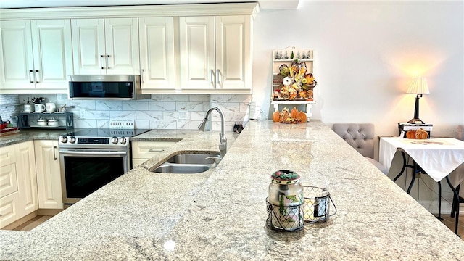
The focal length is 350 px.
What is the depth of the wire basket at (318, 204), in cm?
102.1
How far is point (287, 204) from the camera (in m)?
0.952
